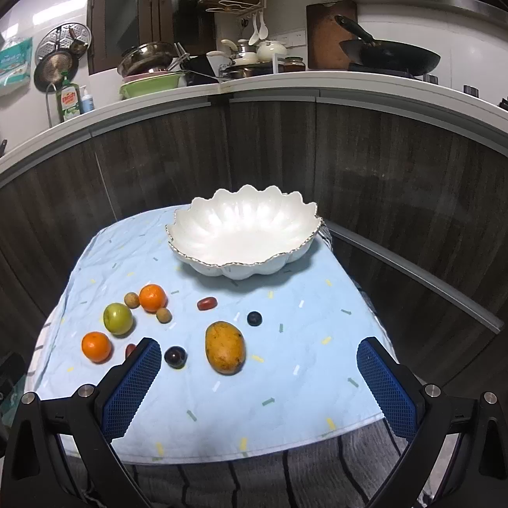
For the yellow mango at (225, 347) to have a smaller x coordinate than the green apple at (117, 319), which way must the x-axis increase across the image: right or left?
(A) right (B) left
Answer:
B
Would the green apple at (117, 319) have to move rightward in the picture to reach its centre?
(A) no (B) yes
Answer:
B
